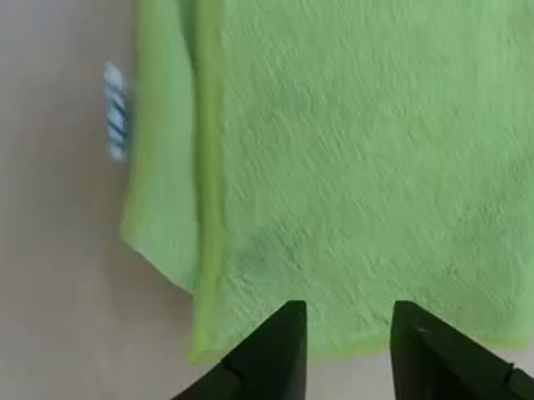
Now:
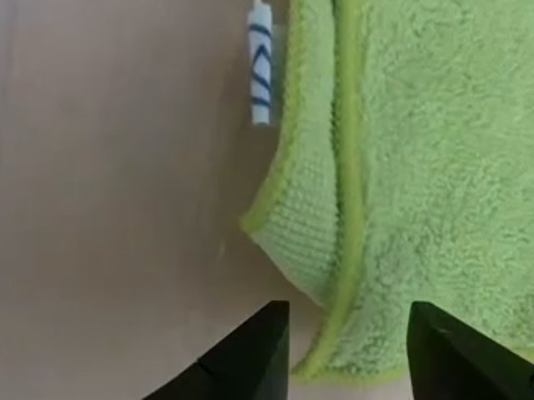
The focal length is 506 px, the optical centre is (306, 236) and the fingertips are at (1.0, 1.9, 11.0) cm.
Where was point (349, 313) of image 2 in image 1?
[217, 304]
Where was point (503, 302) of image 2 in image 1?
[390, 294]
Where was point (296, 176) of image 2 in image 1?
[156, 195]
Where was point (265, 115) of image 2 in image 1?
[120, 154]
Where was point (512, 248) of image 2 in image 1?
[395, 246]
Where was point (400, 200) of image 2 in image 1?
[265, 209]
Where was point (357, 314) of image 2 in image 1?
[226, 305]
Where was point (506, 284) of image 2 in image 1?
[392, 278]
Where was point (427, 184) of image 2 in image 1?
[293, 196]
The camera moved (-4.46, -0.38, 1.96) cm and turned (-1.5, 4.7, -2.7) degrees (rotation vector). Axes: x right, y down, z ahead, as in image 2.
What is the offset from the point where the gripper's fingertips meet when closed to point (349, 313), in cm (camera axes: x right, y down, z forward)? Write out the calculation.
Match in image 1: (217, 304)
Lens distortion: small
Corrected for the turn = (217, 304) rotated by (1.5, -4.7, 2.7) degrees = (171, 286)
Shift in x = 171 - 349 = -178 px
Pixels from centre = 171 - 306 = -135 px
Depth = (focal length * move right - pixels from centre * move ahead) / shift = (506 * (-4.46) - (-135) * 1.96) / (-178) = (-2256.76 - (-264.6)) / (-178) = -1992.16 / (-178) = 11.2 cm
Right of the camera = (x - centre x) * depth / focal length = (349 - 306) * 11.2 / 506 = 1.0 cm
Down from the camera = (y - centre y) * depth / focal length = (313 - 236) * 11.2 / 506 = 1.7 cm
From the fingertips = (right, down, depth) - fingertips = (1.0, 1.7, 11.2) - (1.0, 1.9, 11.0) = (0.0, -0.2, 0.2) cm
Would the fingertips close on that exact spot? yes
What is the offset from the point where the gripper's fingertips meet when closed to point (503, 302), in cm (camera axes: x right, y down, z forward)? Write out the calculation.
Match in image 1: (390, 294)
Lens distortion: small
Corrected for the turn = (390, 294) rotated by (1.5, -4.7, 2.7) degrees = (345, 283)
Shift in x = 345 - 503 = -158 px
Pixels from centre = 345 - 306 = 39 px
Depth = (focal length * move right - pixels from centre * move ahead) / shift = (506 * (-4.46) - 39 * 1.96) / (-158) = (-2256.76 - 76.44) / (-158) = -2333.2 / (-158) = 14.8 cm
Right of the camera = (x - centre x) * depth / focal length = (503 - 306) * 14.8 / 506 = 5.8 cm
Down from the camera = (y - centre y) * depth / focal length = (302 - 236) * 14.8 / 506 = 1.9 cm
From the fingertips = (right, down, depth) - fingertips = (5.8, 1.9, 14.8) - (1.0, 1.9, 11.0) = (4.8, 0.0, 3.8) cm
Would the fingertips close on that exact spot? no
